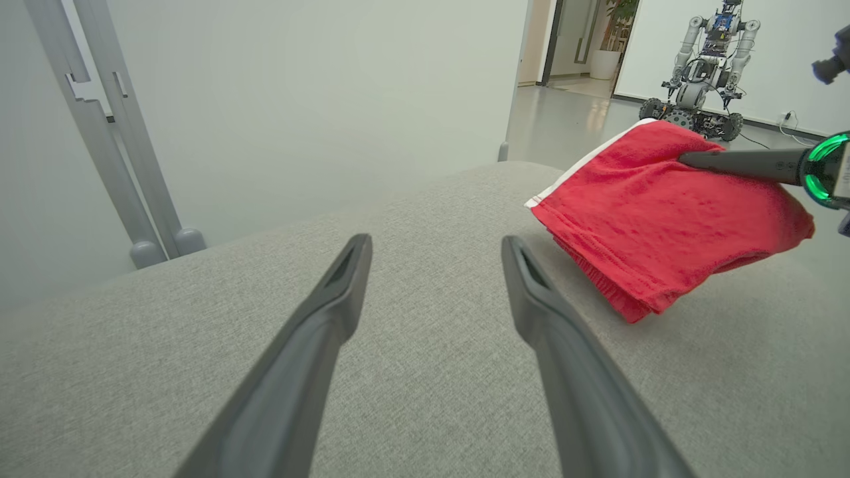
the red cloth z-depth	24.4 centimetres
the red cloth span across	12.8 centimetres
